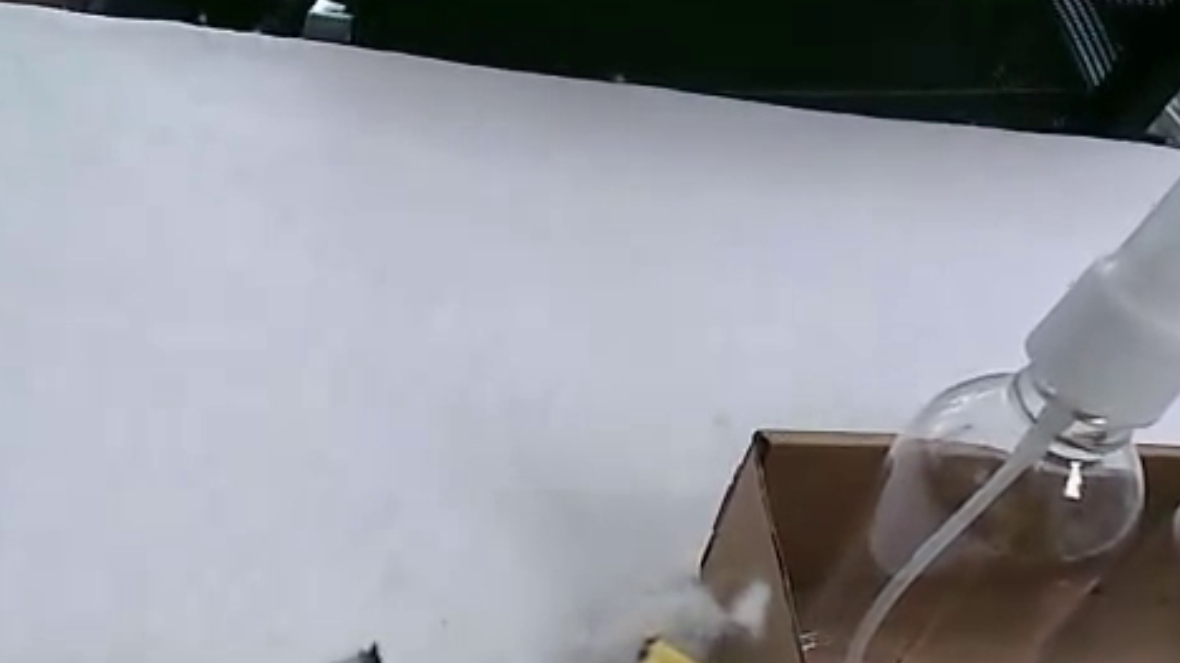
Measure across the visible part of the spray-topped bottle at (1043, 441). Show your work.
Physical size: about 3.7 cm
Endpoints: (970, 382), (1138, 518)
Apparent size = sqrt((1138 - 970)^2 + (518 - 382)^2) = 216 px
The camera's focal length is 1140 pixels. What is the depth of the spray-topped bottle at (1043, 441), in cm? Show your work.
Depth = focal length * physical size / apparent size = 1140 * 3.7 / 216 = 19.5 cm
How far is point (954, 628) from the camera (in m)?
0.236
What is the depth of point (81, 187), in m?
0.365
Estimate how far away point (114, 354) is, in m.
0.317
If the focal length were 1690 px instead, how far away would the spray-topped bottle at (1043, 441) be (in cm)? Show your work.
Depth = focal length * physical size / apparent size = 1690 * 3.7 / 216 = 28.9 cm
